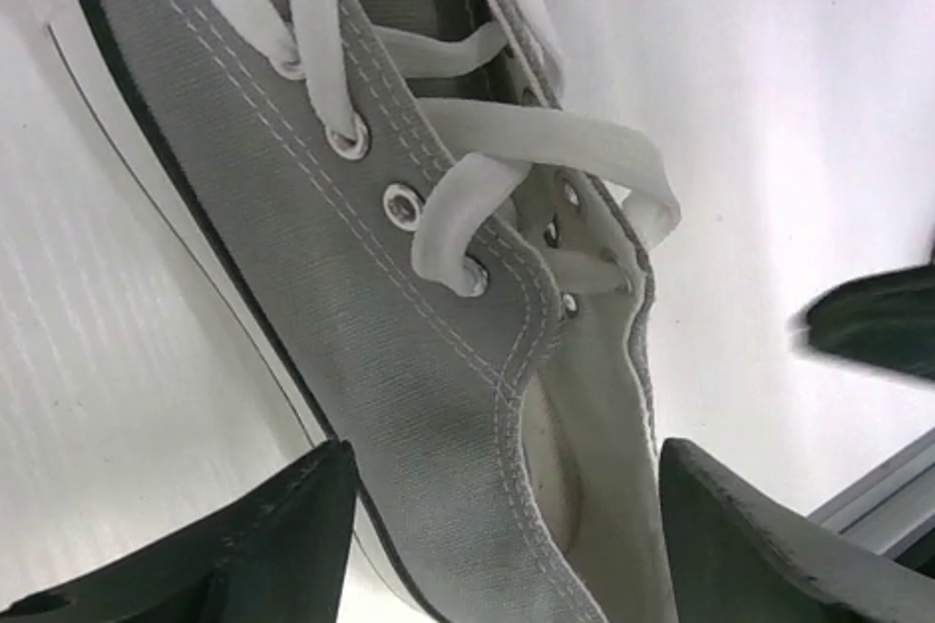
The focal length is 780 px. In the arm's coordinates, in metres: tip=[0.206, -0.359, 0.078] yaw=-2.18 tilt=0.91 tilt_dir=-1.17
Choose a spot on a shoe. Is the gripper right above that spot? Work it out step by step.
Shoe: at (434, 259)
Going straight down, the gripper lands at: (499, 459)
Gap right in the picture ~ -0.016 m
Gap up in the picture ~ 0.039 m
Picture right, in the arm's axes = (cos(yaw), sin(yaw)) = (cos(-2.18), sin(-2.18)) = (-0.572, -0.820)
Picture up, in the arm's axes = (-sin(yaw), cos(yaw)) = (0.820, -0.572)
Move = gap right * picture right + gap up * picture up = -0.016 * (-0.572, -0.820) + 0.039 * (0.820, -0.572) = (0.041, -0.009) m
Goal = tip + move = (0.206, -0.359) + (0.041, -0.009) = (0.247, -0.368) m
Distance to move = sqrt(0.041**2 + (-0.009)**2) = 0.042 m
Lined up (within 0.02 m)? 0.042 >= 0.02, so no
